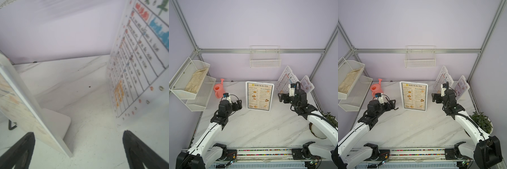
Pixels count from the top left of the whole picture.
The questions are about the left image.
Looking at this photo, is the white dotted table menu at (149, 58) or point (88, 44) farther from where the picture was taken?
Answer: Point (88, 44).
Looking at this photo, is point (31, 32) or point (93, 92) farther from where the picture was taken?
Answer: Point (31, 32).
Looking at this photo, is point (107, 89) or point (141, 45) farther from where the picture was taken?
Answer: Point (107, 89).
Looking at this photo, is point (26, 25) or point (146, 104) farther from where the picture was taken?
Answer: Point (26, 25).
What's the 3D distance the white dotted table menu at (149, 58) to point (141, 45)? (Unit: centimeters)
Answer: Approximately 3.2 cm.
